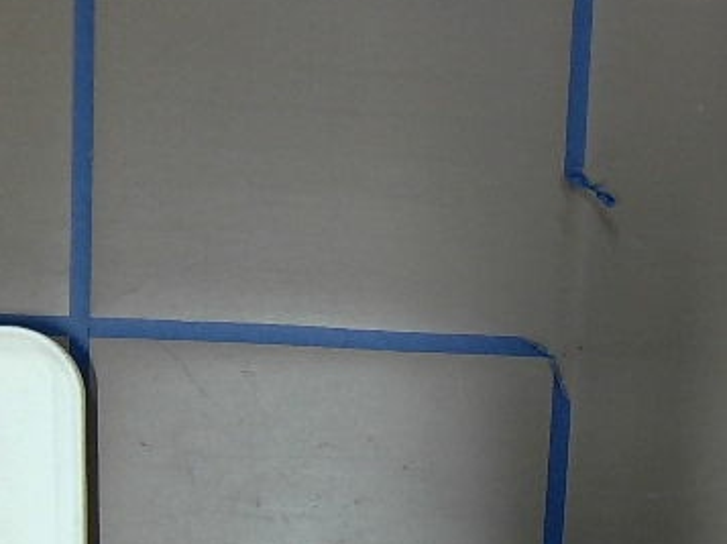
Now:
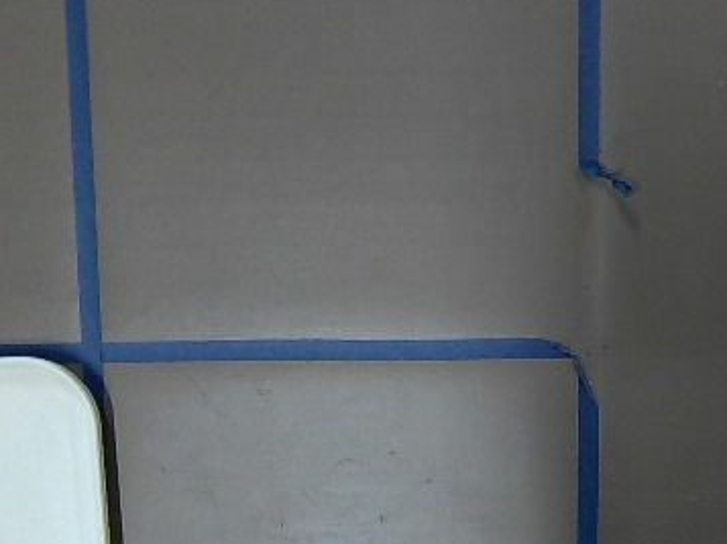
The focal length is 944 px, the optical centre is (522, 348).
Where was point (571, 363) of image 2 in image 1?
[547, 362]
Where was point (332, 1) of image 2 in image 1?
[339, 3]
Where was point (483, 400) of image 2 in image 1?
[461, 393]
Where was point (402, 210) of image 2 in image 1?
[394, 207]
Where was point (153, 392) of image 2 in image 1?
[138, 367]
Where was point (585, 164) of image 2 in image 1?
[570, 174]
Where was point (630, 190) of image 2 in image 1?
[612, 202]
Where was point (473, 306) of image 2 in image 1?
[456, 303]
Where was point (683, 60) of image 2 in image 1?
[667, 83]
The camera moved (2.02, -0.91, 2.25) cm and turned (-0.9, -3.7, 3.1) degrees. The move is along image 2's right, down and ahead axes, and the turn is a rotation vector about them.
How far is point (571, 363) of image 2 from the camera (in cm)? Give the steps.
In image 1: (547, 362)
Lens distortion: small
With the camera's turn undone = (547, 362) rotated by (0.9, 3.7, -3.1) degrees = (608, 344)
Parallax in x = 608 - 571 = 37 px
Pixels from centre = 608 - 522 = 86 px
Depth = (focal length * move right - pixels from centre * move ahead) / parallax = (944 * 2.02 - 86 * 2.25) / 37 = (1906.88 - 193.5) / 37 = 1713.38 / 37 = 46.3 cm
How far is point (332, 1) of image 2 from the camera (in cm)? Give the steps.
In image 1: (339, 3)
Lens distortion: small
With the camera's turn undone = (339, 3) rotated by (0.9, 3.7, -3.1) degrees = (382, -1)
Parallax in x = 382 - 332 = 50 px
Pixels from centre = 382 - 522 = -140 px
Depth = (focal length * move right - pixels from centre * move ahead) / parallax = (944 * 2.02 - (-140) * 2.25) / 50 = (1906.88 - (-315)) / 50 = 2221.88 / 50 = 44.4 cm
